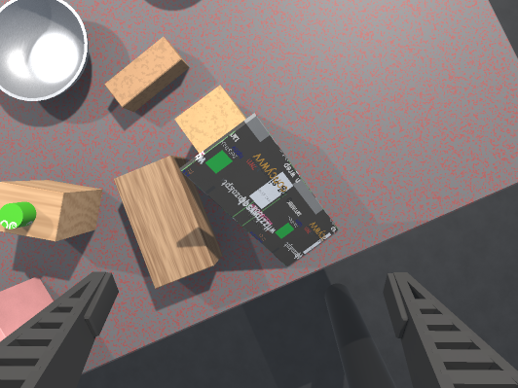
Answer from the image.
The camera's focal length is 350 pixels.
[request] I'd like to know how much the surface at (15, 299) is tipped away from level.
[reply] 90°
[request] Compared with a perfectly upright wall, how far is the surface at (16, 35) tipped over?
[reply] 46°
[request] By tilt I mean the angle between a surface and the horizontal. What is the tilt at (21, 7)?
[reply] 63°
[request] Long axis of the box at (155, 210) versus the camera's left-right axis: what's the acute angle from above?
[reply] 68°
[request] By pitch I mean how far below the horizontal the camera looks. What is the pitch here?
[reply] 84°
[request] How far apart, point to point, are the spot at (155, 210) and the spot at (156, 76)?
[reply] 5.1 inches
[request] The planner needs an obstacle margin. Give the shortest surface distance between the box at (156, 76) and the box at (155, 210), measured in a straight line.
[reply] 2.6 inches
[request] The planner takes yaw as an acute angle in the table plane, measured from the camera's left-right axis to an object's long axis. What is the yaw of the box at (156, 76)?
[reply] 38°
